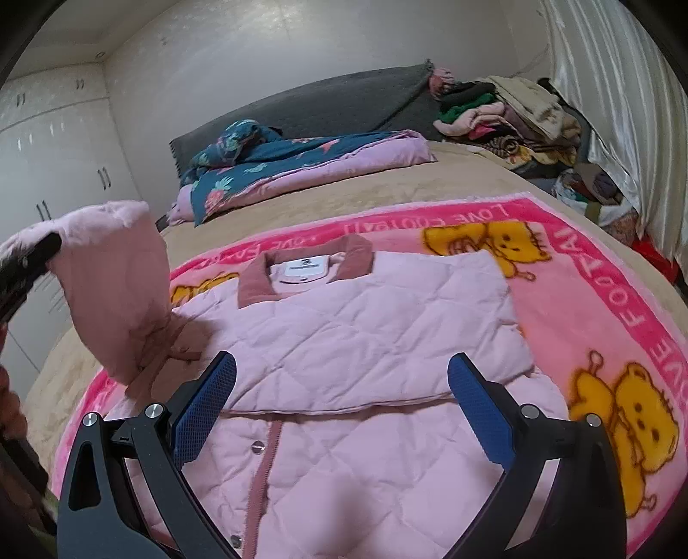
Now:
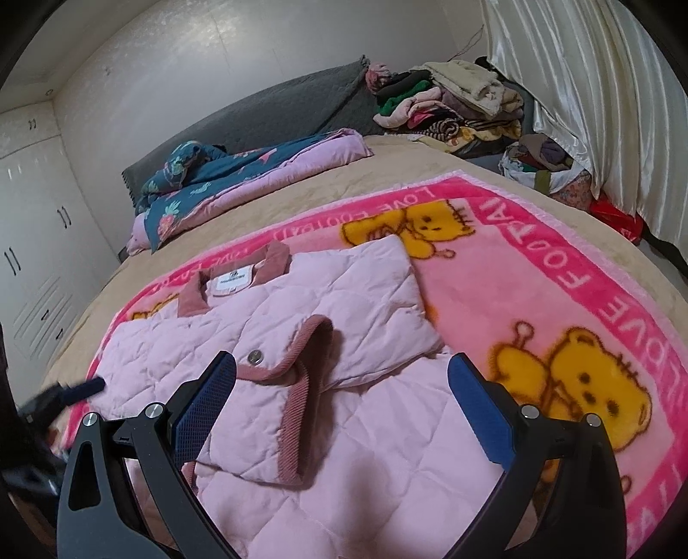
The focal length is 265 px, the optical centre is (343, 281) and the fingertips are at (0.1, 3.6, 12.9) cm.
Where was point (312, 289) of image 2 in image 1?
[415, 293]
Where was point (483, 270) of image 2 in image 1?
[561, 297]
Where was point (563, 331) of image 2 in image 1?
[625, 364]
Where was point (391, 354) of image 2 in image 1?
[502, 370]
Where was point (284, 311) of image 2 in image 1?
[387, 312]
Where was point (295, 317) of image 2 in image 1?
[400, 320]
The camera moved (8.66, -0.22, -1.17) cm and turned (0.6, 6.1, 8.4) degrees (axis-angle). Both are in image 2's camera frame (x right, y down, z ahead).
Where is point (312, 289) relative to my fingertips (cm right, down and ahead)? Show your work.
Same point in image 1: (415, 293)
Lens distortion: small
Without the rotation = (415, 293) rotated by (-0.6, -6.1, -8.4) degrees = (387, 287)
Parallax in x = 387 − 312 = 75 px
Pixels from centre = 387 − 343 = 44 px
Depth = (focal length × move right − pixels from centre × move ahead) ÷ parallax = (265 × 8.66 − 44 × (-1.17)) ÷ 75 = (2294.9 − (-51.48)) ÷ 75 = 2346.38 ÷ 75 = 31.3 cm
Right of the camera = (x − centre x) × depth ÷ focal length = (312 − 343) × 31.3 ÷ 265 = -3.7 cm
Down from the camera = (y − centre y) × depth ÷ focal length = (289 − 281) × 31.3 ÷ 265 = 0.9 cm
From the fingertips = (right, down, depth) − fingertips = (-3.7, 0.9, 31.3) − (0.1, 3.6, 12.9) = (-3.8, -2.7, 18.4) cm
Would closing now pinch that exact spot? no
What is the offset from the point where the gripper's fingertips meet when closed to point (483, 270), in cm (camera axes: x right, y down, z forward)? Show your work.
Same point in image 1: (561, 297)
Lens distortion: too large to triangulate
Depth ≈ 31.4 cm
Right of the camera ≈ 18.6 cm
Down from the camera ≈ -1.5 cm
From the fingertips = (right, down, depth) − fingertips = (18.6, -1.5, 31.4) − (0.1, 3.6, 12.9) = (18.5, -5.1, 18.5) cm
Would closing now pinch that exact spot? no
